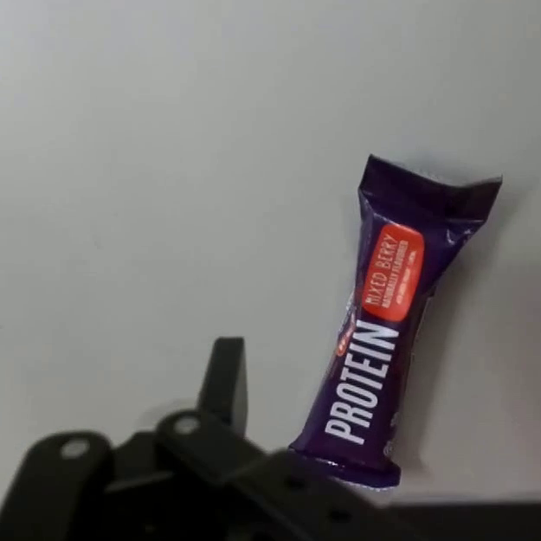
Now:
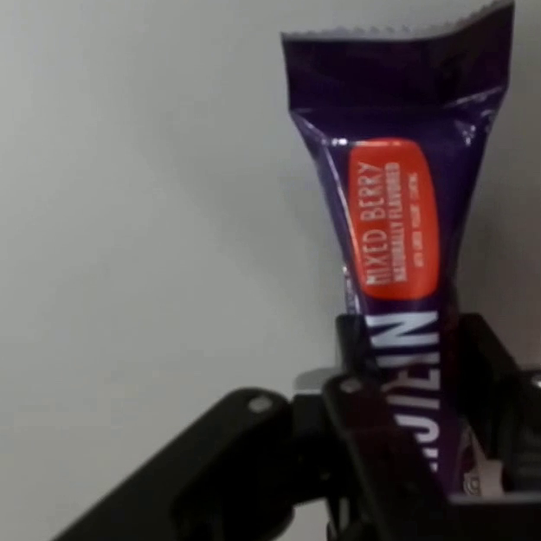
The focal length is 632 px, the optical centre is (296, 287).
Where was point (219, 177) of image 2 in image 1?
[291, 256]
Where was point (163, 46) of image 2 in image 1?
[290, 169]
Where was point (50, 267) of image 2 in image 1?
[159, 269]
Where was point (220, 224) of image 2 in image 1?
[279, 284]
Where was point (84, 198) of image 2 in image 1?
[201, 236]
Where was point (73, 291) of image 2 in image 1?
[166, 289]
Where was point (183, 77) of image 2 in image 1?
[294, 191]
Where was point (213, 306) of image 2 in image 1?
[252, 332]
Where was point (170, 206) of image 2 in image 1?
[253, 261]
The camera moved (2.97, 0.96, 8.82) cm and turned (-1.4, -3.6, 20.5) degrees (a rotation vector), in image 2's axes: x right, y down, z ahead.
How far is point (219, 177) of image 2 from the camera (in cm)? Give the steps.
Match in image 1: (291, 256)
Lens distortion: small
Without the rotation = (291, 256) rotated by (1.4, 3.6, -20.5) degrees = (317, 237)
Disparity in x = 317 - 219 = 98 px
Pixels from centre = 317 - 296 = 21 px
Depth = (focal length · move right - pixels from centre · move ahead) / disparity = (632 · 2.97 - 21 · 8.82) / 98 = (1877.04 - 185.22) / 98 = 1691.82 / 98 = 17.3 cm
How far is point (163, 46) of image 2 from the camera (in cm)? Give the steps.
Match in image 1: (290, 169)
Lens distortion: small
Without the rotation = (290, 169) rotated by (1.4, 3.6, -20.5) degrees = (285, 156)
Disparity in x = 285 - 163 = 122 px
Pixels from centre = 285 - 296 = -11 px
Depth = (focal length · move right - pixels from centre · move ahead) / disparity = (632 · 2.97 - (-11) · 8.82) / 122 = (1877.04 - (-97.02)) / 122 = 1974.06 / 122 = 16.2 cm
